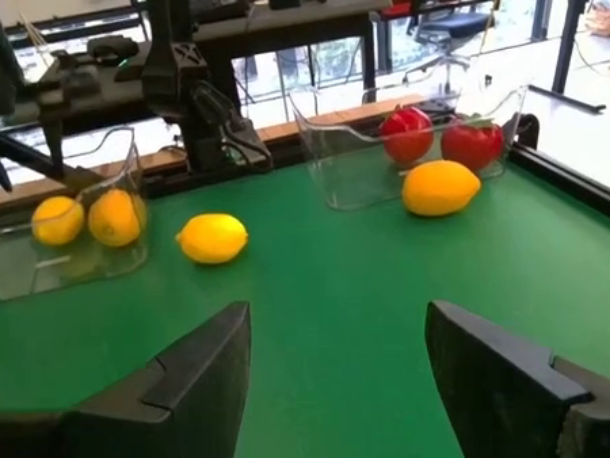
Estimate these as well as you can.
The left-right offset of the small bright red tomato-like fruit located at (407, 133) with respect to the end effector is 3.9 inches right.
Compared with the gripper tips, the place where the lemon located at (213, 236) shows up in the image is higher.
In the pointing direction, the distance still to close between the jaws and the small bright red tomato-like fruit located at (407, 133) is 15.9 inches.
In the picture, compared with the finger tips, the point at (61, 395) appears lower.
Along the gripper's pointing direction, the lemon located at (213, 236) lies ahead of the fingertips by 12.1 inches.
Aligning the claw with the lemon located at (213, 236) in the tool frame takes 4.1 inches left and 3.5 inches down.
